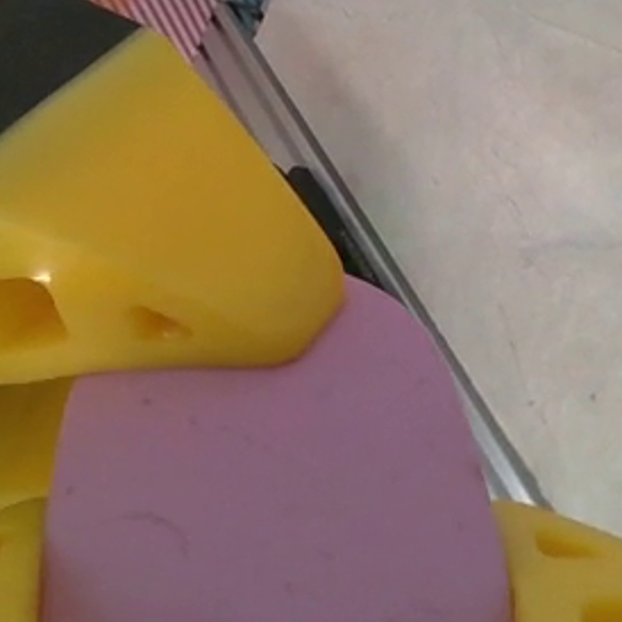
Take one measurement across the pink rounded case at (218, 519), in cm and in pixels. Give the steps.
Real span ≈ 3.8 cm
Endpoints: (46, 519), (493, 519)
Span in pixels = 493 − 46 = 447 px
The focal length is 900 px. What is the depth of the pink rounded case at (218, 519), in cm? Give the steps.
Depth = focal length × real span / span in pixels = 900 × 3.8 / 447 = 7.7 cm
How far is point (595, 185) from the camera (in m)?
0.403
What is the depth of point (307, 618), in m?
0.068
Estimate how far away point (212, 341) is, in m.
0.085
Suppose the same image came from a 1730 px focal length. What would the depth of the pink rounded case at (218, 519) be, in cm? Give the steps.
Depth = focal length × real span / span in pixels = 1730 × 3.8 / 447 = 14.7 cm
